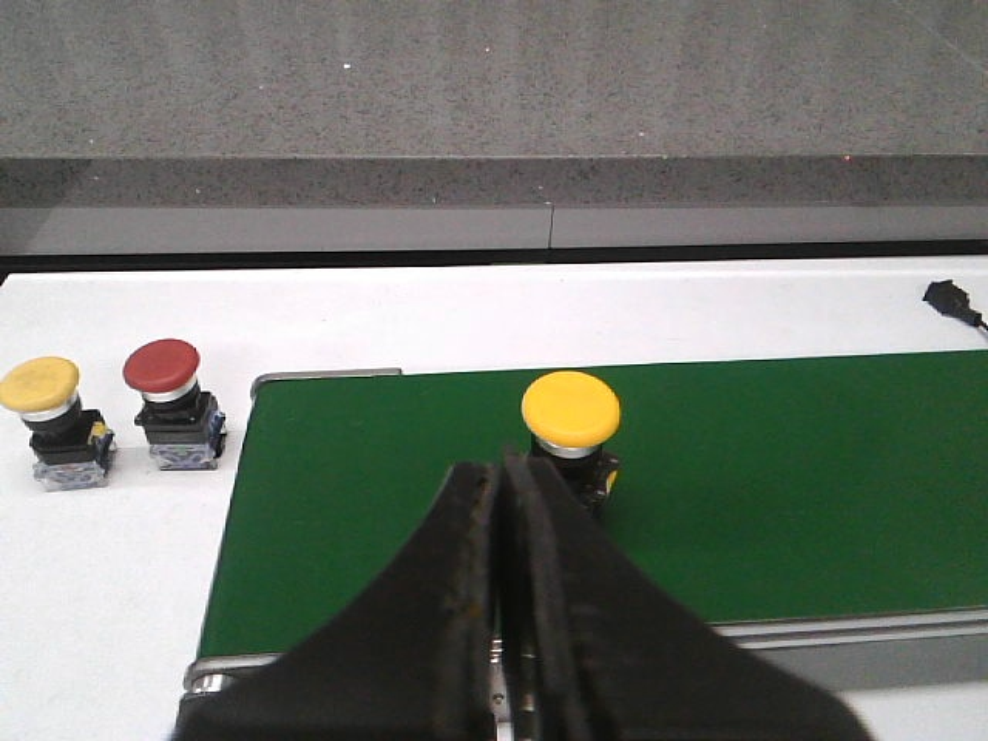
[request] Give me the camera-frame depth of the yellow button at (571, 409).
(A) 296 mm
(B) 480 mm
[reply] (A)
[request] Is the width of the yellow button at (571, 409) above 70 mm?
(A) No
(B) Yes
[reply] (A)
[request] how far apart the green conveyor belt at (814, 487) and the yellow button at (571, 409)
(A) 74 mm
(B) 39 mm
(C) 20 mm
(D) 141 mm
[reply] (D)
